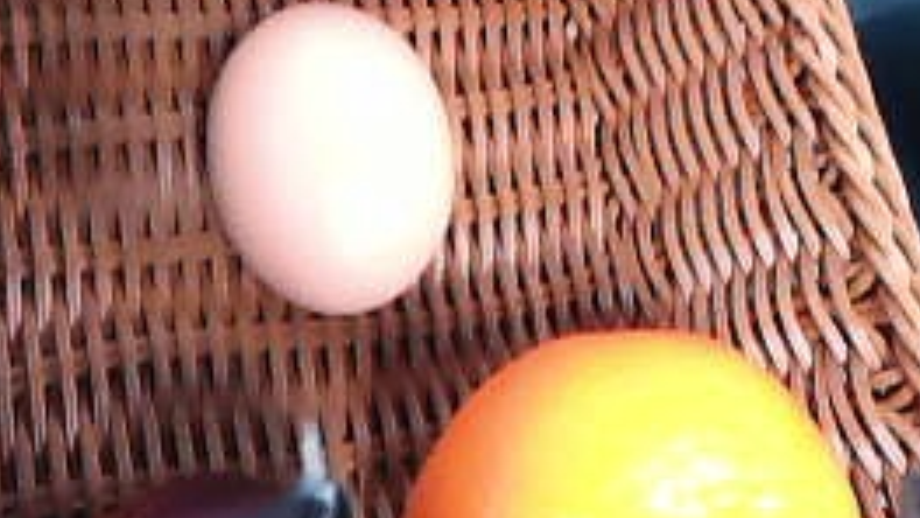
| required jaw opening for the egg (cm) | 4.2 |
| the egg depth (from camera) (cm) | 27.9 |
